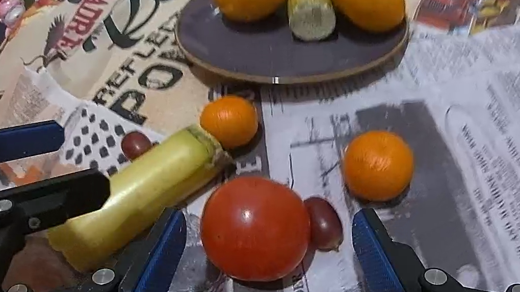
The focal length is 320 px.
> Does the smooth red tomato seen at (255, 226) come in wider than 0.026 m?
yes
> vertically in the picture, does the smooth red tomato seen at (255, 226) go down or up to reach the round plate seen at (263, 52)?
up
> If the gripper picked up the smooth red tomato seen at (255, 226), would it bring it closer to the camera or farther from the camera to place it at the round plate seen at (263, 52)?
farther
